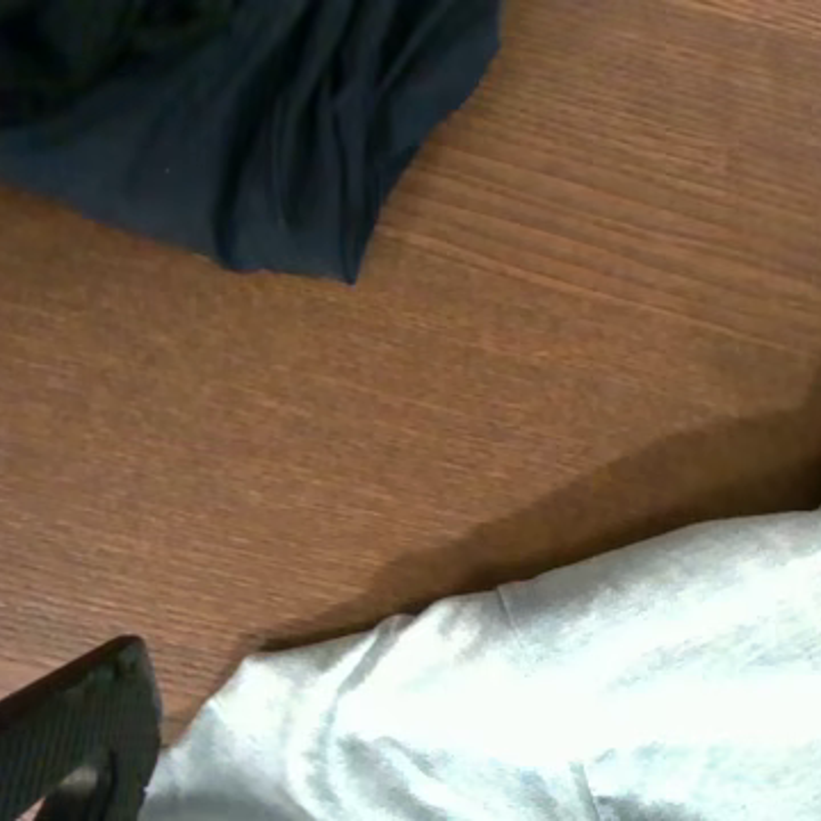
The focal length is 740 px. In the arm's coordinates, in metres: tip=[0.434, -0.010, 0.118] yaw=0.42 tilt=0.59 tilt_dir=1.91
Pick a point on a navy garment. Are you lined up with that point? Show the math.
Navy garment: at (217, 122)
Where the gripper would land: (491, 579)
Gap right in the image ≈ -0.075 m
Gap up in the image ≈ 0.121 m
Image right, in the arm's axes = (cos(yaw), sin(yaw)) = (cos(0.42), sin(0.42)) = (0.913, 0.408)
Image up, in the arm's axes = (-sin(yaw), cos(yaw)) = (-0.408, 0.913)
Move = gap right × image right + gap up × image up = -0.075 × (0.913, 0.408) + 0.121 × (-0.408, 0.913) = (-0.118, 0.080) m
Goal = tip + move = (0.434, -0.010) + (-0.118, 0.080) = (0.316, 0.070) m
Distance to move = √((-0.118)² + 0.080²) = 0.143 m
Lined up (within 0.02 m)? 0.143 ≥ 0.02, so no
